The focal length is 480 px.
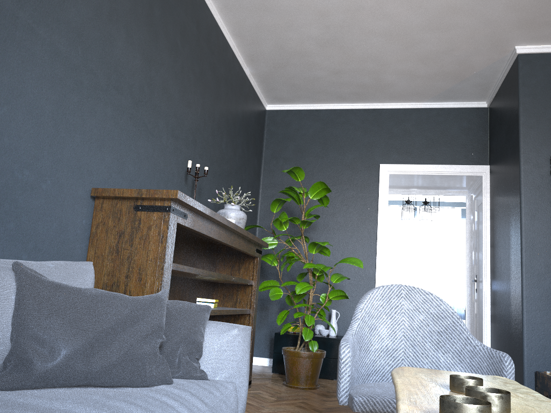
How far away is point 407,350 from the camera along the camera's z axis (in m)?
2.00

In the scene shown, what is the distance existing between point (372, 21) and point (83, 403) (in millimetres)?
3644

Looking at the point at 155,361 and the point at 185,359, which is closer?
the point at 155,361

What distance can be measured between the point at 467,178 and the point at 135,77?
4.05 meters

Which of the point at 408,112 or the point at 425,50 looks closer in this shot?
the point at 425,50

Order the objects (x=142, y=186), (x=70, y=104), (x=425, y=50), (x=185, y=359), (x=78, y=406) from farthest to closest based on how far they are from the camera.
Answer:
(x=425, y=50) > (x=142, y=186) > (x=70, y=104) > (x=185, y=359) > (x=78, y=406)

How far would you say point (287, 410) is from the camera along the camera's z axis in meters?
3.13

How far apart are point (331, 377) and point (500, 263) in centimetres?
192

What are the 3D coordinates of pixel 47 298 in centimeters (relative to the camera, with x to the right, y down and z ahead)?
(-64, 24, 133)

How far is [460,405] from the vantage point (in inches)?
26.2

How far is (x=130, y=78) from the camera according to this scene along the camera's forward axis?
2.66 m

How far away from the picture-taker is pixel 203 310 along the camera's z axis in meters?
1.80

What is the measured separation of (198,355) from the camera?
5.60ft

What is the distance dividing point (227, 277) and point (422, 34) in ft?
8.60

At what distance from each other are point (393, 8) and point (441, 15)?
0.39 metres

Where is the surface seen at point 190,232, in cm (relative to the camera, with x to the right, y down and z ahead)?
(-61, 13, 340)

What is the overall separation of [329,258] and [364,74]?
77.5 inches

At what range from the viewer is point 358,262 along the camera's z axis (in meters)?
3.91

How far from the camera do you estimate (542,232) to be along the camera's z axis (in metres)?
3.81

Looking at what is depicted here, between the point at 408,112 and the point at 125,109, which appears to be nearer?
the point at 125,109

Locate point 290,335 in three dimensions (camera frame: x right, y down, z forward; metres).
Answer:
(0.14, 1.18, 4.66)

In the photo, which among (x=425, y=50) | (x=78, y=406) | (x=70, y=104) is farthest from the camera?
(x=425, y=50)

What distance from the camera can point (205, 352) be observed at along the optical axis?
177cm
